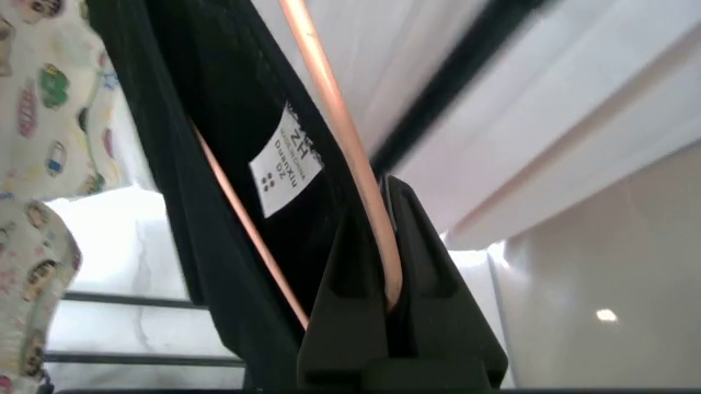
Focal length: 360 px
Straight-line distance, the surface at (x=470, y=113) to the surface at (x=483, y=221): 19 inches.
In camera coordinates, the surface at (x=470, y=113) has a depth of 28 inches.
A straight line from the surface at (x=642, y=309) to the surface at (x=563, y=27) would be 32 inches long.
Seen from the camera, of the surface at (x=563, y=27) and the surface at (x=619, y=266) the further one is the surface at (x=619, y=266).
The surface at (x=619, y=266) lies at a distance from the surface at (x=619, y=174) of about 12 inches.
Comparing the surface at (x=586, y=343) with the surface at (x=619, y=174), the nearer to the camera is the surface at (x=619, y=174).
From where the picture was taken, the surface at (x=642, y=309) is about 36 inches away.
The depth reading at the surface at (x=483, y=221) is 43 inches.
